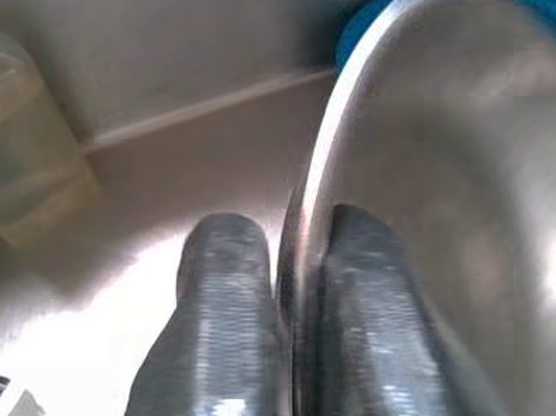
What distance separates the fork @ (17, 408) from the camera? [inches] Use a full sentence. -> From where the picture was taken, the fork @ (17, 408) is about 11.5 in away.
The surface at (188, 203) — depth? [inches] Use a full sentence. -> The depth of the surface at (188, 203) is 14.6 in.
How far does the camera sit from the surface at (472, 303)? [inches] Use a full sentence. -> The z-distance from the camera to the surface at (472, 303) is 6.8 in.
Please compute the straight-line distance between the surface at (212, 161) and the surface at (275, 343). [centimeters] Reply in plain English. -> Straight-line distance, the surface at (212, 161) to the surface at (275, 343): 33.2 cm.
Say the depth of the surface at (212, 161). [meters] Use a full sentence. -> Looking through the camera, the surface at (212, 161) is about 0.391 m away.
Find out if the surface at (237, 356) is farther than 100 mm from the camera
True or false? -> false
